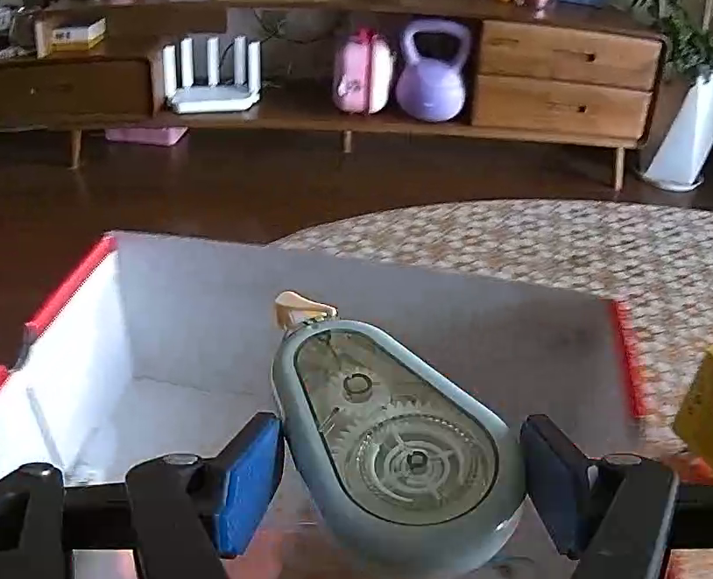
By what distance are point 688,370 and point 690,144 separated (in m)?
1.54

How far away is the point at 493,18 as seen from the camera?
150.3 centimetres

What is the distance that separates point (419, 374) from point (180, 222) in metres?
1.48

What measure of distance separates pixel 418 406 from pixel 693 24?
6.241 ft

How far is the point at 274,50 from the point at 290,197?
516 millimetres

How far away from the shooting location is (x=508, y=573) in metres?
0.29

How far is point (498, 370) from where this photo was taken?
347 millimetres

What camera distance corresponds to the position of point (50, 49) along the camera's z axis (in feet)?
5.02

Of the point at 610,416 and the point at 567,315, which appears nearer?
the point at 610,416

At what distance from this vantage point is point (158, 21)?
5.261 ft

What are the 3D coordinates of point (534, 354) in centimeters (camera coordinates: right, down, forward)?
(9.4, 3.5, 33.7)

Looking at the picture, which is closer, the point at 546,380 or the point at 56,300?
the point at 56,300

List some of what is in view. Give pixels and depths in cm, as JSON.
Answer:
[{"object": "open red cardboard box", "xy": [76, 292], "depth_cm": 31.5}, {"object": "grey-green teardrop correction-tape dispenser", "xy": [396, 449], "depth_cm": 14.3}, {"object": "wooden sideboard", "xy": [567, 86], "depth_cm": 159.1}, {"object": "purple kettlebell", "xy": [431, 83], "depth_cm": 160.6}]

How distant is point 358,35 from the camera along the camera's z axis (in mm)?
1613

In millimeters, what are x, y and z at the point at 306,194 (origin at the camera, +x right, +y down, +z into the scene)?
(-131, -245, 1682)

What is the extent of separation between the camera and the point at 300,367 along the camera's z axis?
16.2cm

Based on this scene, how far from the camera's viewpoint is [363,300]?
34.0cm

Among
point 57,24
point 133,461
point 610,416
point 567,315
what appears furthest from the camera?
point 57,24
